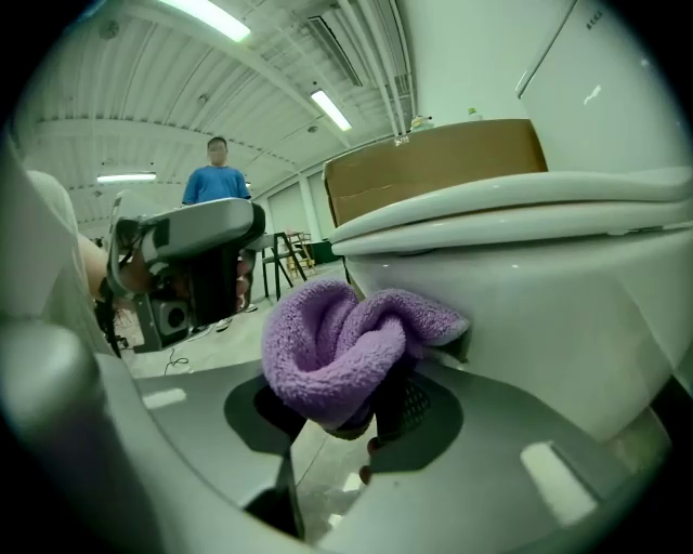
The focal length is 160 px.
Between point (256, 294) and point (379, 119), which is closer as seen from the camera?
point (256, 294)

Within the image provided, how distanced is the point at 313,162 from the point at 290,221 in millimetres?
1810

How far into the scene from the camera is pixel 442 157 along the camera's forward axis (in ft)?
1.052

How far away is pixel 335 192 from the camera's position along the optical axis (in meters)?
0.458

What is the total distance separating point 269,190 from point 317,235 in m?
2.301

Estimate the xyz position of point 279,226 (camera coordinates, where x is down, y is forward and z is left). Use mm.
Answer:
(-1375, 4826, 2055)

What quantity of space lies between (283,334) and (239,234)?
6.8 cm

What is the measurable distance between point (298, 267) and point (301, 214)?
11.199 ft

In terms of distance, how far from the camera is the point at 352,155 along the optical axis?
40.4 cm

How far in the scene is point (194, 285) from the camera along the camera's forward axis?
102 mm

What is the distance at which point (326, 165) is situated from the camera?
0.440 meters

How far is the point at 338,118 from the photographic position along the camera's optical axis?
2275 mm

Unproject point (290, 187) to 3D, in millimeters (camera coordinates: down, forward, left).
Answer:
(-2465, 4430, 1631)

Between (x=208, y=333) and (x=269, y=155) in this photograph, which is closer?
(x=208, y=333)

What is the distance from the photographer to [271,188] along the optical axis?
4646 millimetres

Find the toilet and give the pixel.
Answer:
(541, 291)

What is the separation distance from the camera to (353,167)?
41.4cm

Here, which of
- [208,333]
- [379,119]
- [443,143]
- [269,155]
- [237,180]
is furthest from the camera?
[269,155]

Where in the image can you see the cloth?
[324, 352]
